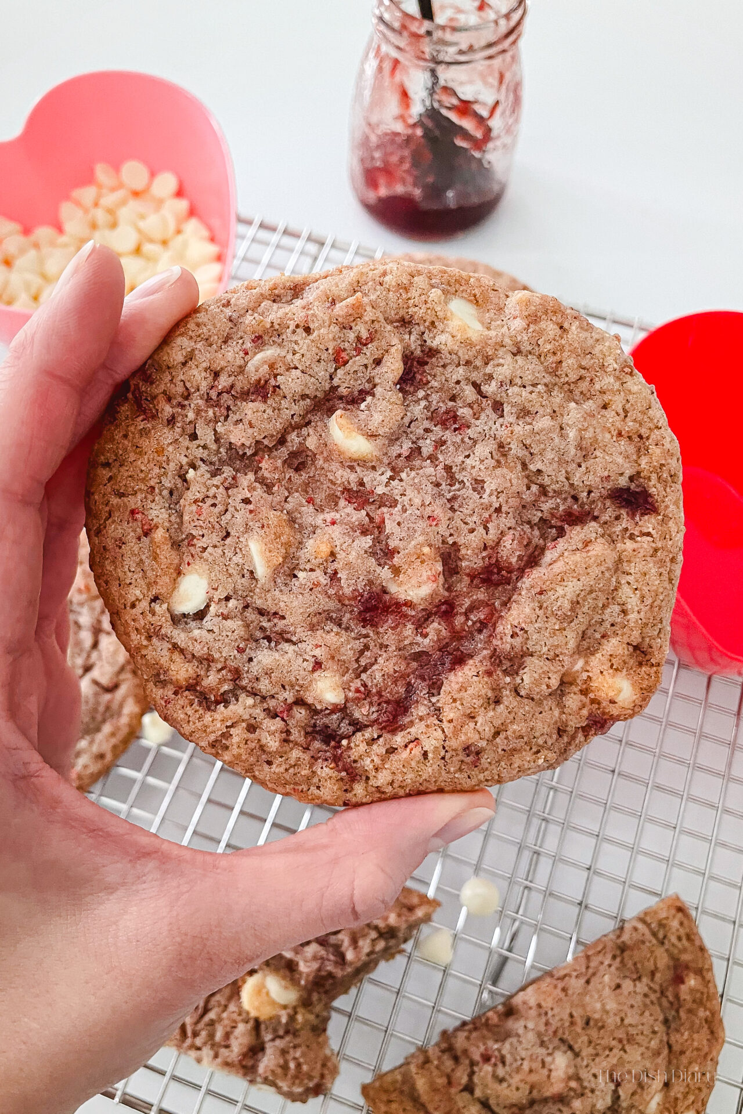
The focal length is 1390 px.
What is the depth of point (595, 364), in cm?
26.3
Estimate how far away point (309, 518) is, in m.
0.263
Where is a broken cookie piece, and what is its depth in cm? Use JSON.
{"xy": [295, 1005], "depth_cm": 32.8}
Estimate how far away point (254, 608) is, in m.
0.262
